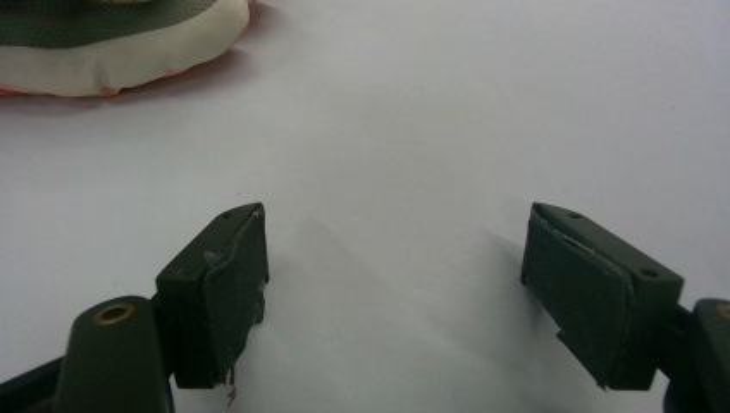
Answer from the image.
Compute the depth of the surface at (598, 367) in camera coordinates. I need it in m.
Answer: 0.067 metres
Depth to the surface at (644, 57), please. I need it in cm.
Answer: 15.7 centimetres
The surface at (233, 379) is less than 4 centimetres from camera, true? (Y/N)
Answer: N
